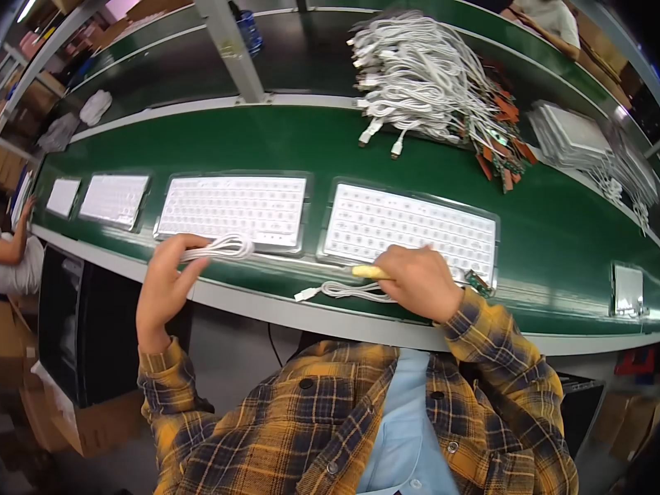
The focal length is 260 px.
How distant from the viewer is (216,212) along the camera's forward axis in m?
0.443

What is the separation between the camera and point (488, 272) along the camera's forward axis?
0.391 metres

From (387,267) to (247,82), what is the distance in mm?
461

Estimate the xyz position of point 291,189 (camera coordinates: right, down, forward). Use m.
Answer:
(-0.067, -0.103, 0.444)

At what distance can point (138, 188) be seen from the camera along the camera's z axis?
47.6cm

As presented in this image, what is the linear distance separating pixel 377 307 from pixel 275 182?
286mm

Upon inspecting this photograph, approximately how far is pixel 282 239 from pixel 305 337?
0.847ft

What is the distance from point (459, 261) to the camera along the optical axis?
1.300 ft

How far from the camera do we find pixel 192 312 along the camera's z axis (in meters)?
1.143

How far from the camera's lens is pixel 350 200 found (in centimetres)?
43.3

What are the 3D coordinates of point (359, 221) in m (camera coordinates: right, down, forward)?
(0.050, -0.043, 0.423)

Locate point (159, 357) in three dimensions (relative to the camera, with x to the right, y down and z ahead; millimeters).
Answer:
(-214, 139, 246)

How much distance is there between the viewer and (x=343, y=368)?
0.276 metres

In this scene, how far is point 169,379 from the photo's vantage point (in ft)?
0.833

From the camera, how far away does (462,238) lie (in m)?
0.406

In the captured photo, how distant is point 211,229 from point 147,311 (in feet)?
0.738
